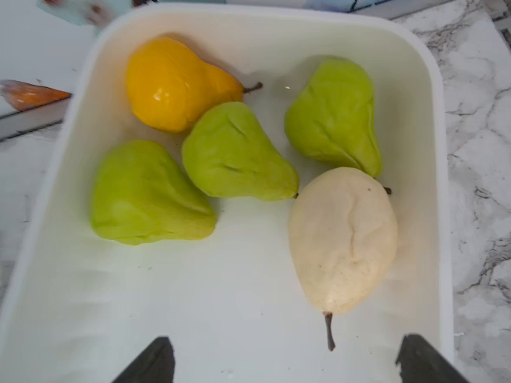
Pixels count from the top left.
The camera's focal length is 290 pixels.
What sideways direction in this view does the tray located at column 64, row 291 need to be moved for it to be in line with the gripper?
right
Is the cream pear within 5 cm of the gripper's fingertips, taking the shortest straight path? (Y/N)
N
